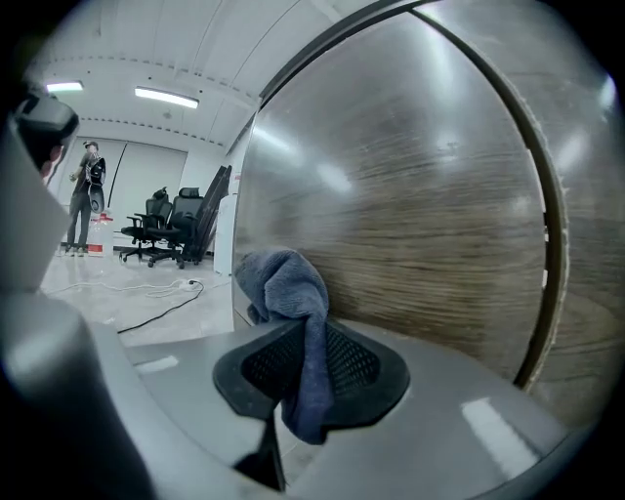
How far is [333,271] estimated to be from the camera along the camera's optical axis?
0.11 m

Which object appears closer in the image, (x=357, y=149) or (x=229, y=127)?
(x=357, y=149)

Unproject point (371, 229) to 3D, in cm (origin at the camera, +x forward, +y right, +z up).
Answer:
(9.1, 3.5, 1.1)

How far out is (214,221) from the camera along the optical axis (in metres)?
2.09

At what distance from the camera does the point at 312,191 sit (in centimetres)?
12.8

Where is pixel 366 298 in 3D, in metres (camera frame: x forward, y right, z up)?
(0.092, 0.033, -0.034)

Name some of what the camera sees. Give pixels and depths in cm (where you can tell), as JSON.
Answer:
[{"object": "cloth", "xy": [284, 284], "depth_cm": 10.5}, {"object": "standing person", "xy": [84, 194]}, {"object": "door", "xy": [440, 215], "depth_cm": 6.3}]

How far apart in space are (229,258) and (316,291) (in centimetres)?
150.2

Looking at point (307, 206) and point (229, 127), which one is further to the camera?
point (229, 127)

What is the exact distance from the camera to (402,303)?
0.250ft

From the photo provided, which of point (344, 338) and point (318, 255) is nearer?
point (344, 338)

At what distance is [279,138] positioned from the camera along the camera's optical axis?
17.9 centimetres

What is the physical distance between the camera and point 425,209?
0.07 m

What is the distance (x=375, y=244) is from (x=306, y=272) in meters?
0.05

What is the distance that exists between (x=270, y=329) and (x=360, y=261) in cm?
7.4

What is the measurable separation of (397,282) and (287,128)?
0.22 m

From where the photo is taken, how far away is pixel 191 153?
7.952 ft

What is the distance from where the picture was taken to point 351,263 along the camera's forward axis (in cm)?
10.1
